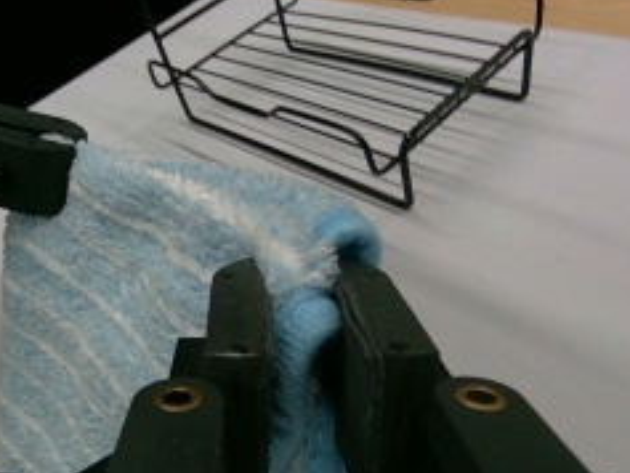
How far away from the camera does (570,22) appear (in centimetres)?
43.7

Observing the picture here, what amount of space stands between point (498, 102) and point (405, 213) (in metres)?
0.105

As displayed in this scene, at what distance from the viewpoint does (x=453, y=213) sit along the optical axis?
29.7 cm

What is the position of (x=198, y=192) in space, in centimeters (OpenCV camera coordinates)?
(-2.8, -1.0, 13.5)

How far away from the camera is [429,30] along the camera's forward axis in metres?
0.439

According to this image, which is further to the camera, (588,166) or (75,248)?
(588,166)

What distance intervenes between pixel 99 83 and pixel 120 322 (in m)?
0.420

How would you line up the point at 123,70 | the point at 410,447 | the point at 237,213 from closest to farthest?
the point at 410,447 < the point at 237,213 < the point at 123,70

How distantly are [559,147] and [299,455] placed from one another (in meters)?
0.272

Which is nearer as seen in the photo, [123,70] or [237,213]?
[237,213]

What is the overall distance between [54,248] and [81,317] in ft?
0.078

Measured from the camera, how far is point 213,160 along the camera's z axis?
37.7cm

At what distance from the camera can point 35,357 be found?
0.555 feet

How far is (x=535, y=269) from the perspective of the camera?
262mm

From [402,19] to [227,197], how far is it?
0.380 meters

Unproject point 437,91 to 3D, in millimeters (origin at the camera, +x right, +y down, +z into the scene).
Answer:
(75, -90, 379)

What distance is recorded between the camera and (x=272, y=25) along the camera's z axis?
511mm

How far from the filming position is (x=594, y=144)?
0.313 meters

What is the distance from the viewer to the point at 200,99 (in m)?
0.446

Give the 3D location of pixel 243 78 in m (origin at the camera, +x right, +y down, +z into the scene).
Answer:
(-0.057, -0.123, 0.453)

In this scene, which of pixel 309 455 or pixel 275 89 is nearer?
pixel 309 455

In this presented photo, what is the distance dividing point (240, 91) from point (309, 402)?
0.379m

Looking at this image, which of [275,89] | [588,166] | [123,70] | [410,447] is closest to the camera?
[410,447]
